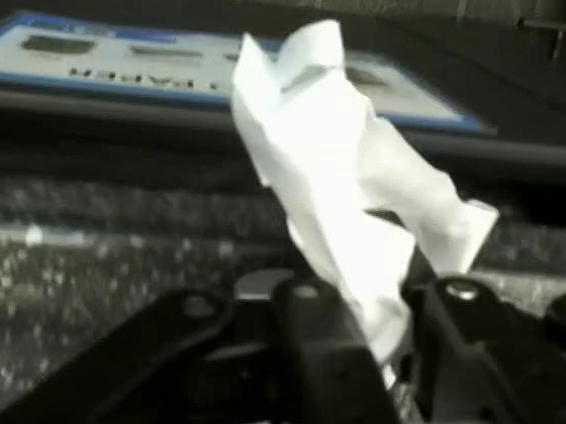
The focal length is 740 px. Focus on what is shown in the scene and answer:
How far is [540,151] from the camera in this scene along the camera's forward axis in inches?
14.83

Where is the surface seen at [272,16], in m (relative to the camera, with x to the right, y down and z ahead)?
(-0.011, -0.194, 0.724)

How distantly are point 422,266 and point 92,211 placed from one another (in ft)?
0.28

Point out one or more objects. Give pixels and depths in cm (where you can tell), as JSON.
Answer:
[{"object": "white paper scrap", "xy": [327, 177], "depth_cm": 14.6}, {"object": "blue-edged sign", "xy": [105, 47]}]

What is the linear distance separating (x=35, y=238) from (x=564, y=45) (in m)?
0.70

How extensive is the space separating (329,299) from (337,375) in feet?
0.10

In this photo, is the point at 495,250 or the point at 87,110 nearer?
the point at 495,250

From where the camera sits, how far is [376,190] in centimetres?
15.9

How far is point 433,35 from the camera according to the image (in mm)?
735

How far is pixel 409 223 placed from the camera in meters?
0.16

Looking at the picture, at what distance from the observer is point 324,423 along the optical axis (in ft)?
0.30

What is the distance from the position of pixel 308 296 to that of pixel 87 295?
0.07 m

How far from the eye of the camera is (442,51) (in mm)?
637

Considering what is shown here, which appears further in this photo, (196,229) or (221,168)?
(221,168)

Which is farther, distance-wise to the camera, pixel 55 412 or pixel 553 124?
pixel 553 124

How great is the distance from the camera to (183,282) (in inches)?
7.09

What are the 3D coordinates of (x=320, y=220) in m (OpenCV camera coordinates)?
(0.007, 0.001, 0.144)

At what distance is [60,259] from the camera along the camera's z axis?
0.571 feet
